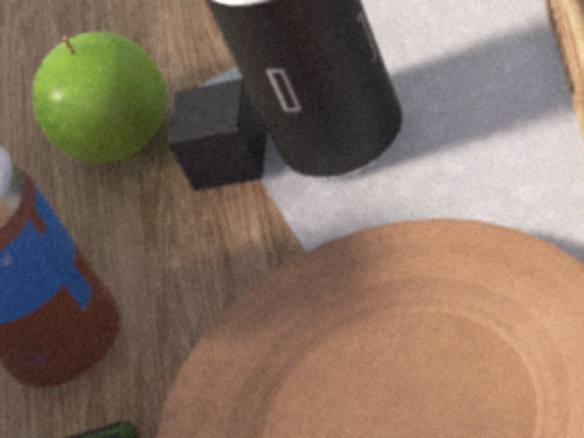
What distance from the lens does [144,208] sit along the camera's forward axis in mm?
751

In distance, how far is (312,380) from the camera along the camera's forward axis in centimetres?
63.4

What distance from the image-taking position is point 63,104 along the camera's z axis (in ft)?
2.43

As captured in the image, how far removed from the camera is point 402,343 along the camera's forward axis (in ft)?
2.07

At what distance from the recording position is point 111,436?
640 mm

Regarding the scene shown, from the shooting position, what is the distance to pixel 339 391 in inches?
24.62

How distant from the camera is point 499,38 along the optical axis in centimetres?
74.9

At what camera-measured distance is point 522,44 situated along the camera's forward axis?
740 millimetres

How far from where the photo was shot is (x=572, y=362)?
23.13 inches
